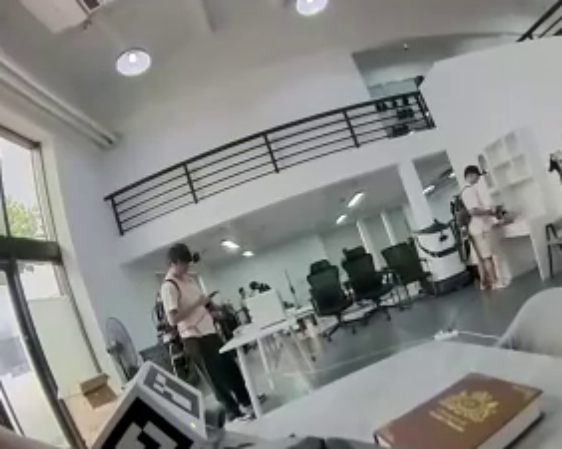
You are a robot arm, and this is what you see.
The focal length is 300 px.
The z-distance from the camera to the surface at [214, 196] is 5.52m.
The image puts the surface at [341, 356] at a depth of 3.21m.
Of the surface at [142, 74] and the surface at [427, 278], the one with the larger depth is the surface at [142, 74].
